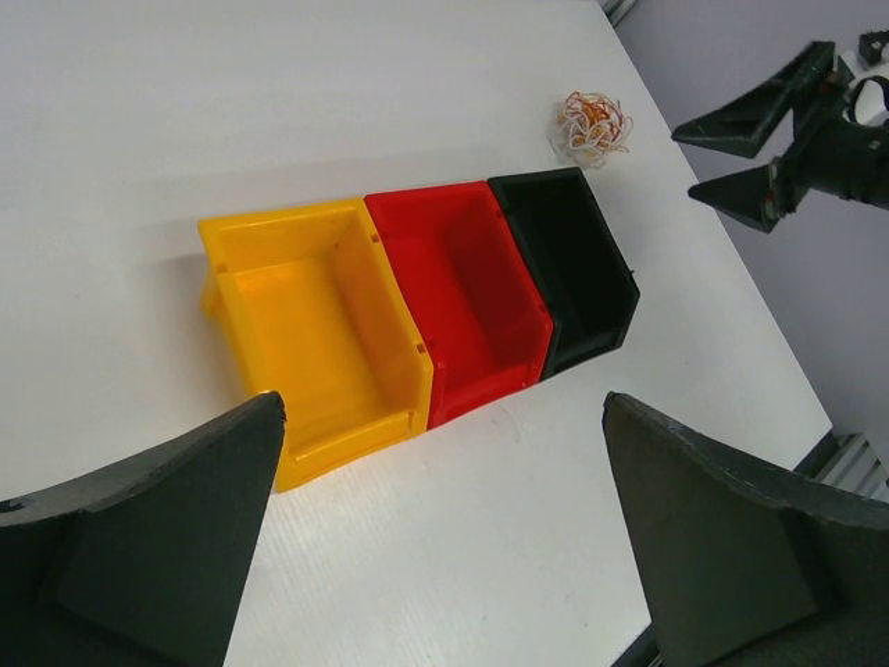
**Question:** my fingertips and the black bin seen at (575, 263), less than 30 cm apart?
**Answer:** No

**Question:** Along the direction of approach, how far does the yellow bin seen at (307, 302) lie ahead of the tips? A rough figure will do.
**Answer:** 22 cm or so.

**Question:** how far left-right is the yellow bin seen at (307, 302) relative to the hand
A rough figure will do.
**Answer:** Close to 11 cm to the left.

